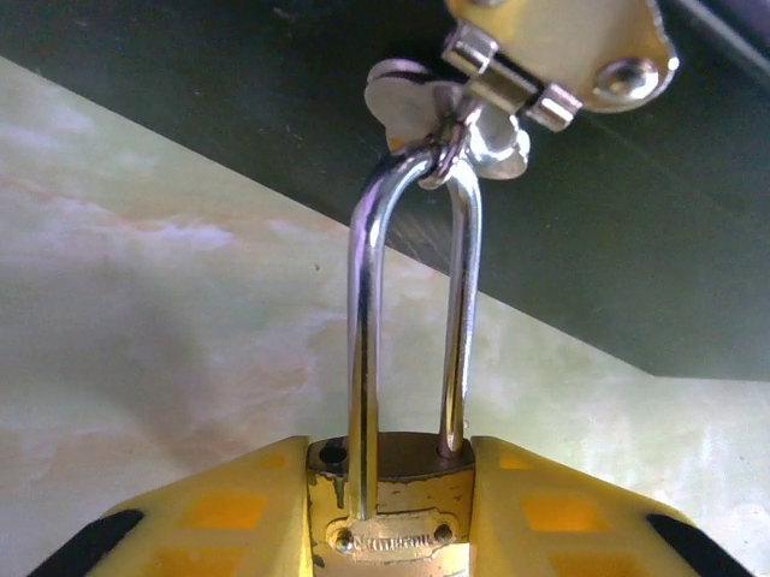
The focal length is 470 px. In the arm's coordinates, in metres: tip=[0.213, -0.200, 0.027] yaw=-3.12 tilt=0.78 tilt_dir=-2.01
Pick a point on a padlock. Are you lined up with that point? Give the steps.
Padlock: at (385, 535)
Going straight down, the gripper lands at: (390, 435)
Offset right in the image ≈ -0.007 m
Offset up in the image ≈ -0.013 m
Image right, in the arm's axes = (cos(yaw), sin(yaw)) = (cos(-3.12), sin(-3.12)) = (-1.000, -0.022)
Image up, in the arm's axes = (-sin(yaw), cos(yaw)) = (0.022, -1.000)
Move = offset right * image right + offset up * image up = -0.007 * (-1.000, -0.022) + (-0.013) * (0.022, -1.000) = (0.007, 0.013) m
Target = tip + move = (0.213, -0.200) + (0.007, 0.013) = (0.220, -0.187) m
Distance to move = sqrt(0.007^2 + 0.013^2) = 0.015 m
Lined up (within 0.02 m)? 0.015 < 0.02, so yes
